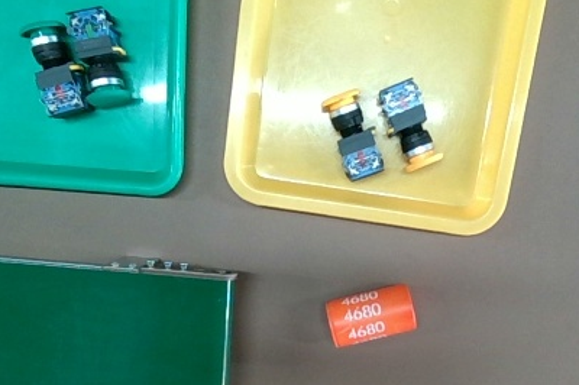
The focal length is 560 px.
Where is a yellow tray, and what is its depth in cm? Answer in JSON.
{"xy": [366, 7], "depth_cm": 51.5}
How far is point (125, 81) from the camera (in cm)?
52.2
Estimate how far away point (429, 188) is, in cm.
54.8
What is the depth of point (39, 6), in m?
0.510
